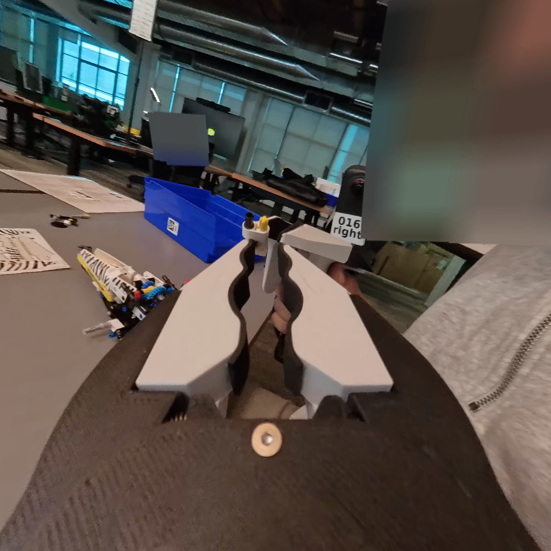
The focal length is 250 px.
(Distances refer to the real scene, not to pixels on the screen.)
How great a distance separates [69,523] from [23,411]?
0.21 metres

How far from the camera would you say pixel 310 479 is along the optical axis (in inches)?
1.83

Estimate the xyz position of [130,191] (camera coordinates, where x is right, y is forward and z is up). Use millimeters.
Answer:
(-2080, 3559, 1213)

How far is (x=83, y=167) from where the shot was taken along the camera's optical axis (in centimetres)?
389.2

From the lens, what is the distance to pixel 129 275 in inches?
11.33

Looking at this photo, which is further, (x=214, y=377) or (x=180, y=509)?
(x=214, y=377)

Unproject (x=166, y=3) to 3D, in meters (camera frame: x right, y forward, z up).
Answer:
(-1.880, 4.147, 4.664)

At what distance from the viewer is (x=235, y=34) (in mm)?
4263

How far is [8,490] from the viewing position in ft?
0.48

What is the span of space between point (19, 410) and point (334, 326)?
0.24m

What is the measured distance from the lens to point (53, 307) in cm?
27.6

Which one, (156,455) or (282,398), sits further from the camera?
(282,398)

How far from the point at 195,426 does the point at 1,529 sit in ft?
0.59

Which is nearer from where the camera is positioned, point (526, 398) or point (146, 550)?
point (146, 550)

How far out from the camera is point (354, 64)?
374.7cm

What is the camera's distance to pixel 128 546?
0.04 m

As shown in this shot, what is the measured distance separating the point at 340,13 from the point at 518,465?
484.0cm
